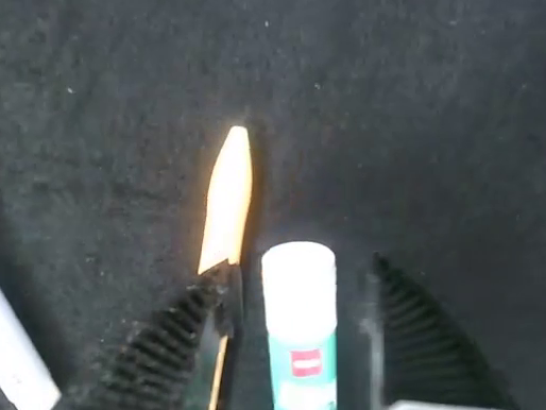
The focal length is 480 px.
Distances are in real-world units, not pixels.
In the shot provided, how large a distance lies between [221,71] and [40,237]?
7.0 centimetres

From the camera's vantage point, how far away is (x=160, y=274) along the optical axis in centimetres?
14.3

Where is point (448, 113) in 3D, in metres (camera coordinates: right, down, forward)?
(0.047, -0.024, 0.128)

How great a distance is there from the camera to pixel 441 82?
0.125 meters

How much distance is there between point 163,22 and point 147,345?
0.250ft

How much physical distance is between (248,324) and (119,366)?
0.062 metres

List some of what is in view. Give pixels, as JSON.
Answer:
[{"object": "glue stick", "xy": [302, 345]}]

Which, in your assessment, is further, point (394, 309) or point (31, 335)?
point (31, 335)

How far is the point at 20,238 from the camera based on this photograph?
0.453 ft

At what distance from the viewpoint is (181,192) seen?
13.4 centimetres

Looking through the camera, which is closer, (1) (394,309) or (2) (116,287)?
(1) (394,309)

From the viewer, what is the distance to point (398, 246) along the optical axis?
14.1 cm

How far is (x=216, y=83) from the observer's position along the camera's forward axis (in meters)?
0.124

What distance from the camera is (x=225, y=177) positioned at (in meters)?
0.126

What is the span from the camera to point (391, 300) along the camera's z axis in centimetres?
11.0

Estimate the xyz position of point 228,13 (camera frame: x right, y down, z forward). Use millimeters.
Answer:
(-11, -47, 119)

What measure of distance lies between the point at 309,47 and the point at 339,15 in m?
0.010
